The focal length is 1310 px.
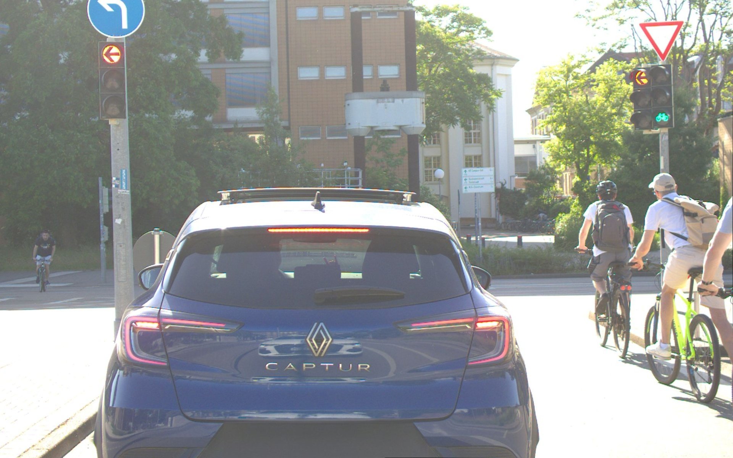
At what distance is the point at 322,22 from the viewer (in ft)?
261

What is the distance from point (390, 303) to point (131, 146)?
1909 inches

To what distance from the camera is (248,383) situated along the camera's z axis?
489 cm

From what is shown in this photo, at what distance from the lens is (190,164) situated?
179 feet

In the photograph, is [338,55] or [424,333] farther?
[338,55]

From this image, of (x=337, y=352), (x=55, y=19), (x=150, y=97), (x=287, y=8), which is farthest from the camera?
(x=287, y=8)

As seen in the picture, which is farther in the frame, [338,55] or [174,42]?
[338,55]

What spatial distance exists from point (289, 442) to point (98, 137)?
47988 millimetres

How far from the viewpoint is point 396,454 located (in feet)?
15.9

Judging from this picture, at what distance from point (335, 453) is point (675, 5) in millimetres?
67845

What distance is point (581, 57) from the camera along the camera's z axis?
71.9 meters

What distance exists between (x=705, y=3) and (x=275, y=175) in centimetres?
3223

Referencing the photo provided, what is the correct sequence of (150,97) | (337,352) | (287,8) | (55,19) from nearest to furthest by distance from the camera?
(337,352)
(55,19)
(150,97)
(287,8)

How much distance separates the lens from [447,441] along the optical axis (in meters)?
4.88

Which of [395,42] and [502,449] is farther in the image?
[395,42]

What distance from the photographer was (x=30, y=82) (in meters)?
50.8

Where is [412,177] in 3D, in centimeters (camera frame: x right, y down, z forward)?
(254, -242, 6830)

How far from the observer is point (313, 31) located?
261ft

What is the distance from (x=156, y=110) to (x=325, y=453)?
163 ft

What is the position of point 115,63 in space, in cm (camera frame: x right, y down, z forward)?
(-1018, -656, 5359)

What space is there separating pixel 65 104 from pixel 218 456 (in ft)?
163

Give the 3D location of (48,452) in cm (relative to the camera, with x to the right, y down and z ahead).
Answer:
(-185, 133, 767)

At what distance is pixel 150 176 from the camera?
175ft
